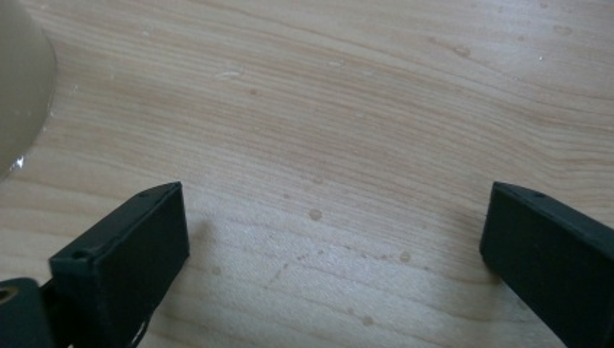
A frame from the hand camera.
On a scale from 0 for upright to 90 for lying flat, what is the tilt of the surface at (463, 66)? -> 90 deg.
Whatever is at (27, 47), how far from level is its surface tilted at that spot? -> 87 deg.
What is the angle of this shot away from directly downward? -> 25 deg.
